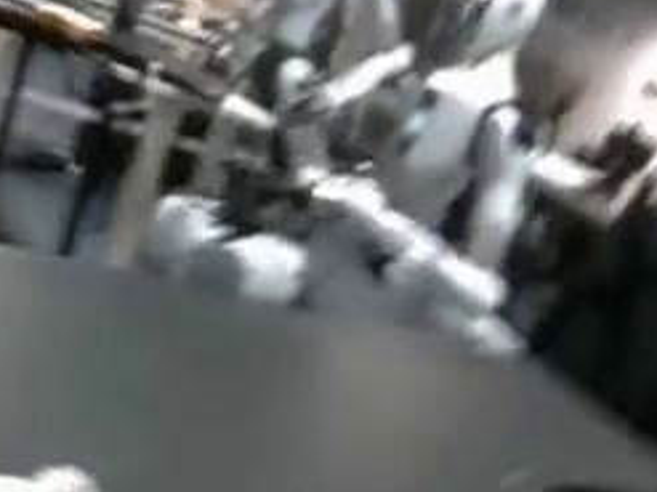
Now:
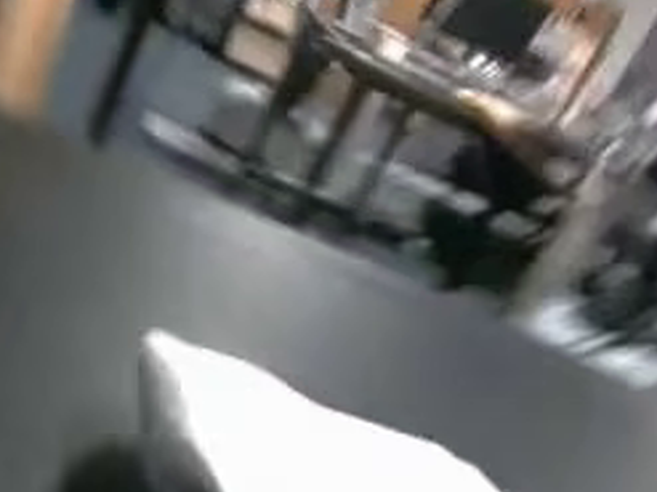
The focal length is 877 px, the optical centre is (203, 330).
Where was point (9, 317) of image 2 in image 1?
out of view
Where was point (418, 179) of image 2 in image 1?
[64, 104]
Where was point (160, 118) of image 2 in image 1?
out of view
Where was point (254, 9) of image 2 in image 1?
out of view
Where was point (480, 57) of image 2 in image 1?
out of view
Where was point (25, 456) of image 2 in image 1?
out of view
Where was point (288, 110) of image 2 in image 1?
out of view
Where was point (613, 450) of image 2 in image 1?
out of view
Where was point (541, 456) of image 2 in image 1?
out of view
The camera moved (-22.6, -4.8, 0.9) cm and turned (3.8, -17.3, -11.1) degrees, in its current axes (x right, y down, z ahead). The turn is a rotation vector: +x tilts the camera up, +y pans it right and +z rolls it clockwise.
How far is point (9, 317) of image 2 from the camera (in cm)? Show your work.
Same point in image 1: out of view, so can't triangulate
Estimated depth ≈ 33.8 cm
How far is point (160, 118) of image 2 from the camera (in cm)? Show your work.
Same point in image 1: out of view, so can't triangulate
Estimated depth ≈ 385.1 cm
